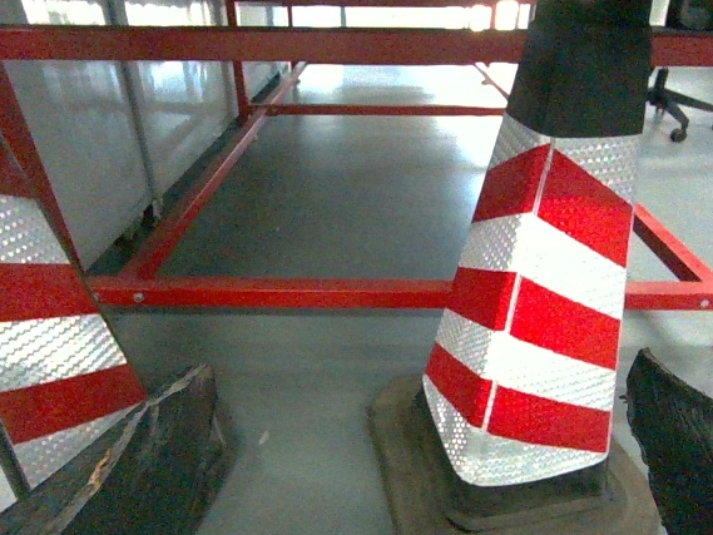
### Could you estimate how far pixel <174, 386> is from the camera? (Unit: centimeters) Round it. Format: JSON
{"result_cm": 9}

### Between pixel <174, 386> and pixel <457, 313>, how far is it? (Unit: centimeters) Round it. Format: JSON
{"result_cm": 58}

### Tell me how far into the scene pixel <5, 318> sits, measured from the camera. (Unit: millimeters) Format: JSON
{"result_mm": 491}

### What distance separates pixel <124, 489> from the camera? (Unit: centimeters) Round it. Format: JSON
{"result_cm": 7}

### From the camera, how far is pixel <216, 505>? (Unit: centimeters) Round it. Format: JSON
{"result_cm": 71}

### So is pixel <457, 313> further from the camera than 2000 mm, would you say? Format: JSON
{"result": false}

